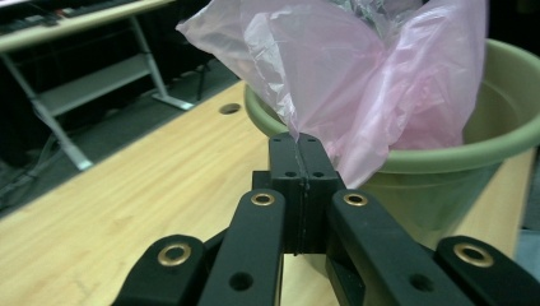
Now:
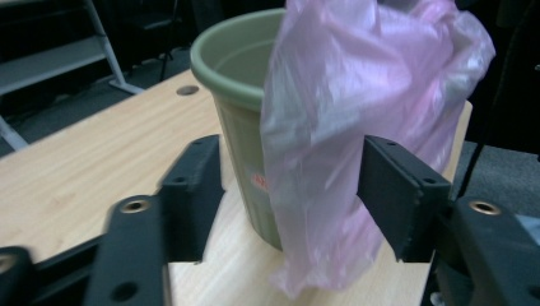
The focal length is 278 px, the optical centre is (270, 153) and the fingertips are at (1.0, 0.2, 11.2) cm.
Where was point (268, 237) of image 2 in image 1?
[320, 268]
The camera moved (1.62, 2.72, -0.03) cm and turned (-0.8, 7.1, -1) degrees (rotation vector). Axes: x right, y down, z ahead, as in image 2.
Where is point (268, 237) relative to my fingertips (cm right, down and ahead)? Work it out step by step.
Same point in image 1: (320, 268)
Lens distortion: small
Corrected for the turn = (320, 268) rotated by (0.8, -7.1, 1) degrees = (283, 262)
Shift in y = 262 − 237 = 25 px
Pixels from centre = 262 − 153 = 109 px
Depth = (focal length × move down − pixels from centre × move ahead) ÷ shift = (278 × 2.72 − 109 × (-0.03)) ÷ 25 = (756.16 − (-3.27)) ÷ 25 = 759.43 ÷ 25 = 30.4 cm
Right of the camera = (x − centre x) × depth ÷ focal length = (268 − 270) × 30.4 ÷ 278 = -0.2 cm
Down from the camera = (y − centre y) × depth ÷ focal length = (237 − 153) × 30.4 ÷ 278 = 9.2 cm
Offset = (right, down, depth) − fingertips = (-0.2, 9.2, 30.4) − (1.0, 0.2, 11.2) = (-1.2, 9.0, 19.2) cm
Is that point where the fingertips would close? no
